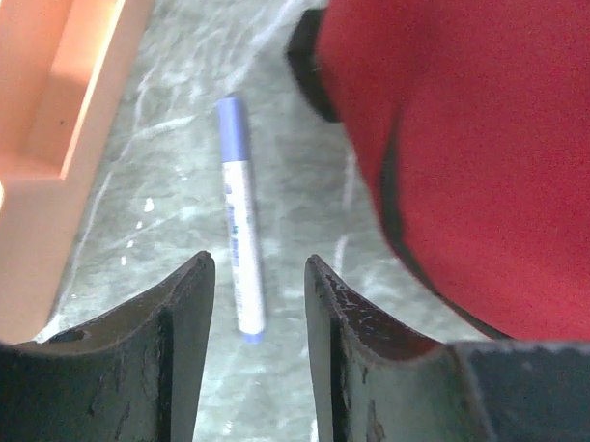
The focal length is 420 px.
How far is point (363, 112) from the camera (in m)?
0.163
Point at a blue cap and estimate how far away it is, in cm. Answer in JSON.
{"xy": [232, 130], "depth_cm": 20.4}
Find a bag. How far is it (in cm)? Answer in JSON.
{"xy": [524, 143], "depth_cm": 17.7}
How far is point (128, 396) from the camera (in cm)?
6.2
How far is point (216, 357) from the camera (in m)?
0.219
